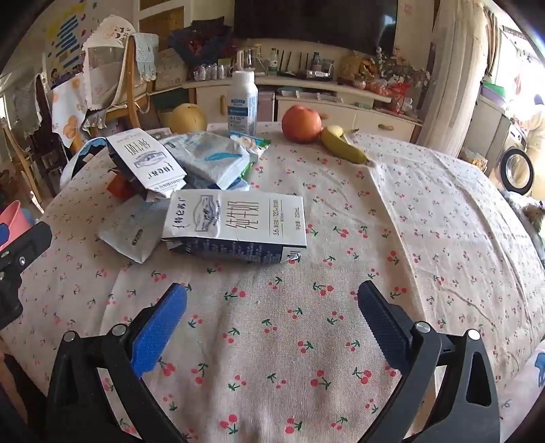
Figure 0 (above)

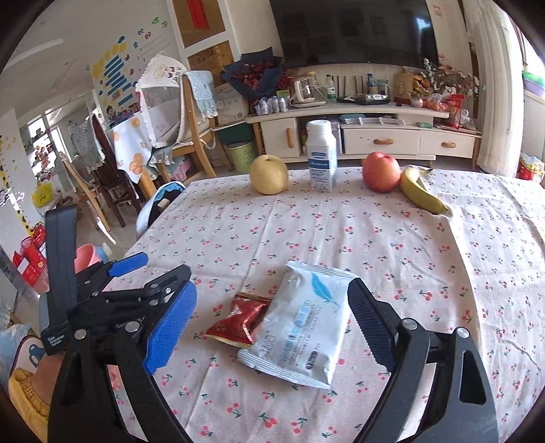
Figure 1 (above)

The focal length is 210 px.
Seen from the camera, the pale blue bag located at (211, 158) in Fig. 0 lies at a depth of 24 cm.
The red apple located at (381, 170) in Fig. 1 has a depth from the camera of 33 cm.
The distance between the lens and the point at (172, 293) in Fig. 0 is 9 cm.
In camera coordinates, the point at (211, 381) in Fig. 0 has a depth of 12 cm.
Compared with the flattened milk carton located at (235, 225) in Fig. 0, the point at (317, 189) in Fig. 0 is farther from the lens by 10 cm.
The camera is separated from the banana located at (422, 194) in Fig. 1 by 29 cm.
